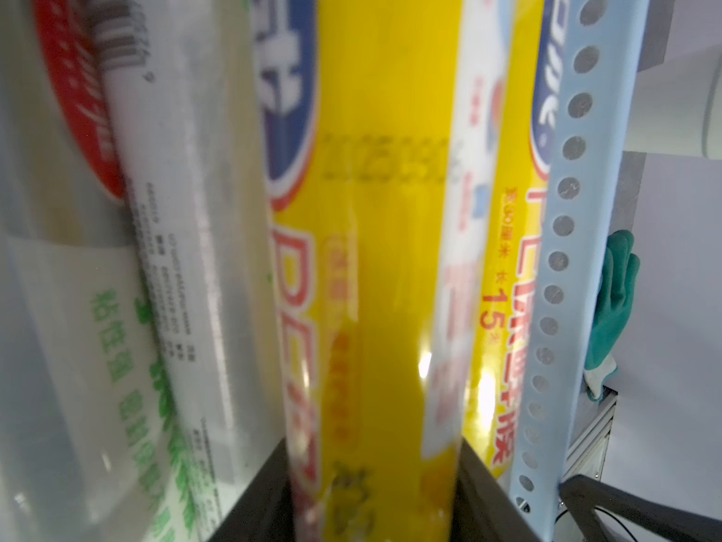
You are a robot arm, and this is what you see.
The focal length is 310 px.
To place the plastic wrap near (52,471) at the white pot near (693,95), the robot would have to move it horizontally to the right in the image.
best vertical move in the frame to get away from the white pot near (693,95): down
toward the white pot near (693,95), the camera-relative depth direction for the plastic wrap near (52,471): farther
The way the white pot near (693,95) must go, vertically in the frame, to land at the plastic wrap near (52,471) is down.
